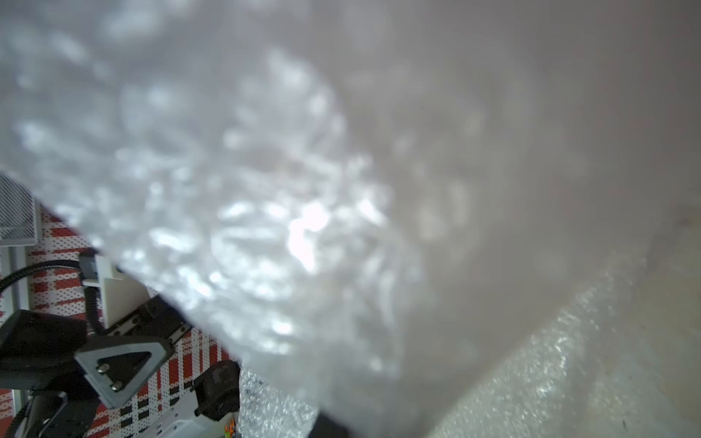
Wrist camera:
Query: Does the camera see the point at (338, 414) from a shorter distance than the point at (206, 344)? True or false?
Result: True.
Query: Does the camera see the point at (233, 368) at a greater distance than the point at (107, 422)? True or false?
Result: False.
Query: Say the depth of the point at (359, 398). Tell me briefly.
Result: 2.7 in from the camera.
